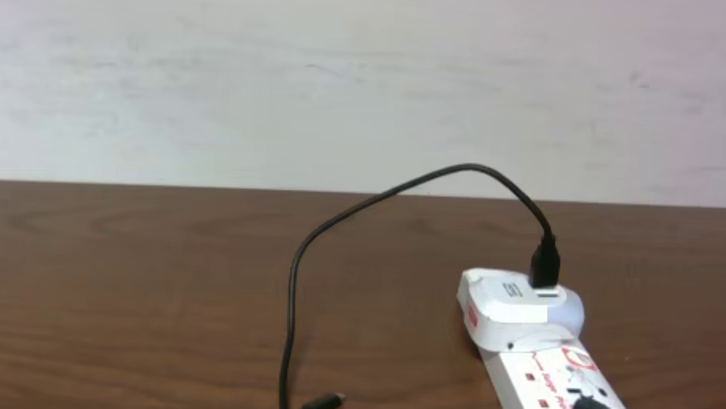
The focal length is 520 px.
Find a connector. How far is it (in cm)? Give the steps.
Position in the image: (544, 264)
Edge pixels: (544, 235), (544, 286)
Size in the image = 286 - 235 = 51 px
Actual size ≈ 3.4 cm
Depth = focal length × actual size / size in the image = 520 × 3.4 / 51 = 34.7 cm
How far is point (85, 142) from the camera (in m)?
0.593
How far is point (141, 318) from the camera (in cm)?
39.8
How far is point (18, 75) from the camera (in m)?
0.561
